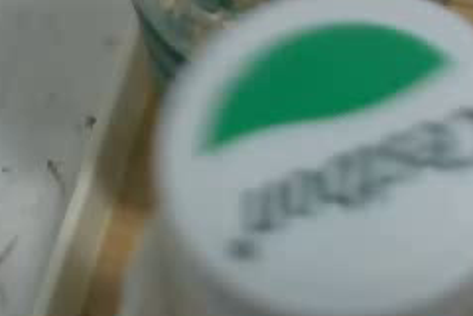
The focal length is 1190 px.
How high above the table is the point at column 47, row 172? 0.0 centimeters
